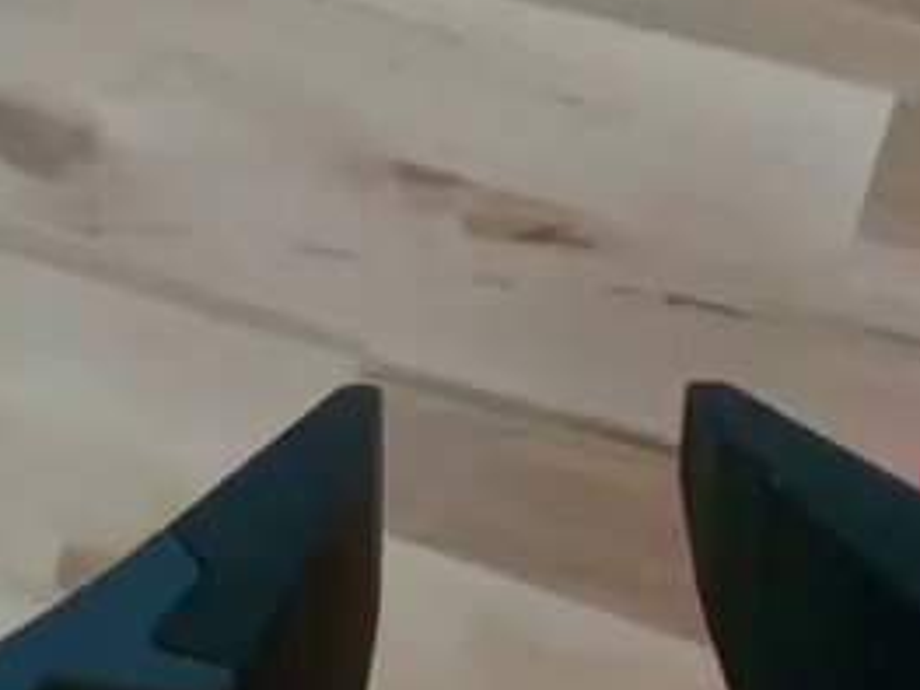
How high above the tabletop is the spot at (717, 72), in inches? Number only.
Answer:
0.0
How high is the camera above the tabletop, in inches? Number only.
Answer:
10.4
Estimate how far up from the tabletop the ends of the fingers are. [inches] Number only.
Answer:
6.2
